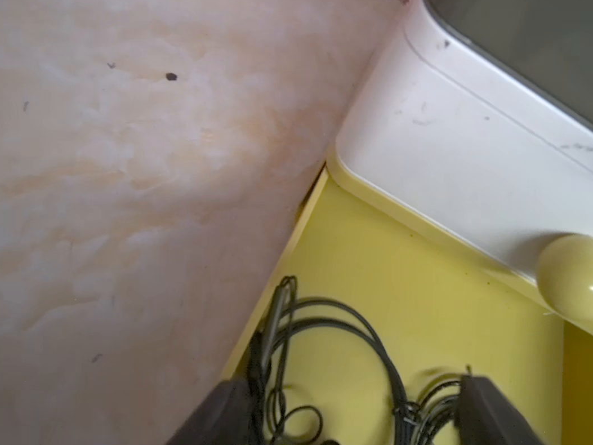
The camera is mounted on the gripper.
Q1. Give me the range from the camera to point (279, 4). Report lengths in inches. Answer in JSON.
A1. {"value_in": 11.8}

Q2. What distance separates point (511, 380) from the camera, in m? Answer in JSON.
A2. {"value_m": 0.216}

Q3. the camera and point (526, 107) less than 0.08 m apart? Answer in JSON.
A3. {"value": false}

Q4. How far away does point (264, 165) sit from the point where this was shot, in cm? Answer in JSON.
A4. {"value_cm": 23.7}

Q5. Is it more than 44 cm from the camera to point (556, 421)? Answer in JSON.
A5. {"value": false}

